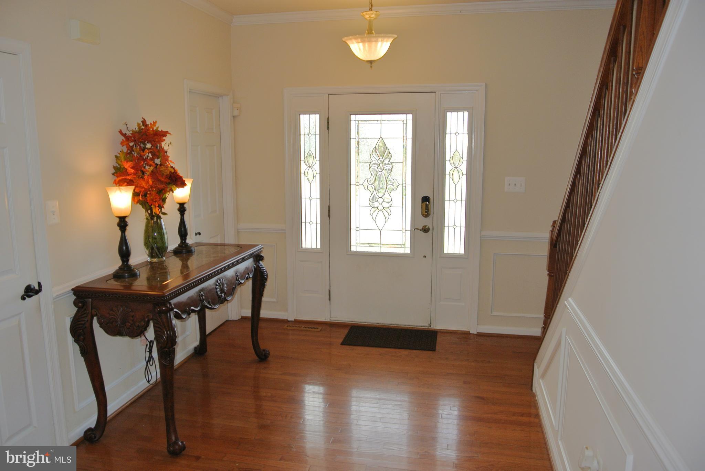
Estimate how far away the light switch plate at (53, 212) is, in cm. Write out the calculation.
Endpoints: (51, 200), (53, 224)
Real span ≈ 12.3 cm
Span in the image = sqrt((53 - 51)^2 + (224 - 200)^2) = 24 px
Focal length ≈ 530 px
Distance = focal length * real span / span in the image = 530 * 12.3 / 24 = 271.6 cm
